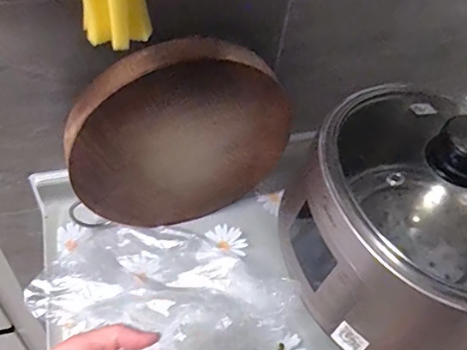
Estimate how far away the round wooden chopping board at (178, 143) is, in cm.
56.1
